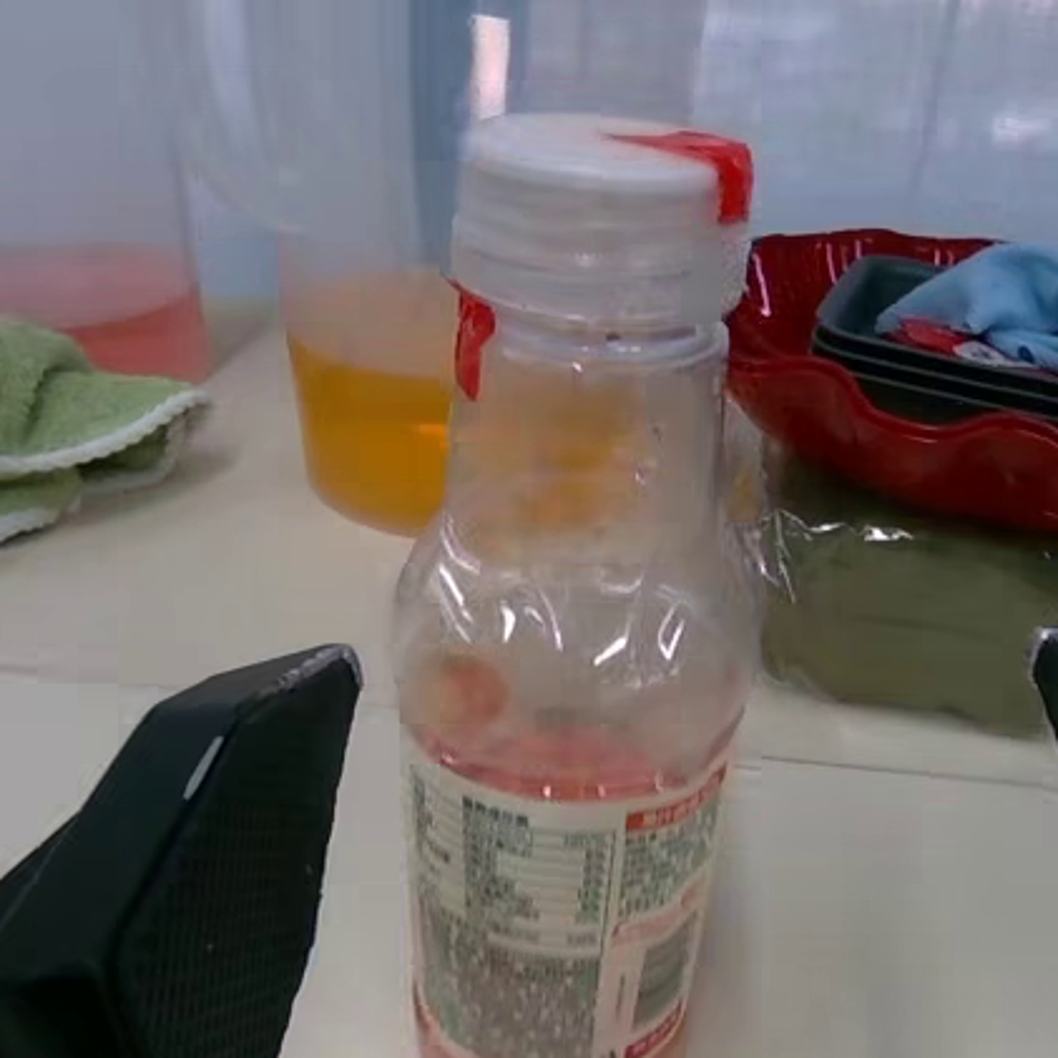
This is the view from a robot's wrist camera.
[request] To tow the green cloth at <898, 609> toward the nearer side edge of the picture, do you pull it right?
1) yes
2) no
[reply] 1
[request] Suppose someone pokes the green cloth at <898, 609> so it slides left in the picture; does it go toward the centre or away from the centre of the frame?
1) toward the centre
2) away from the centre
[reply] 1
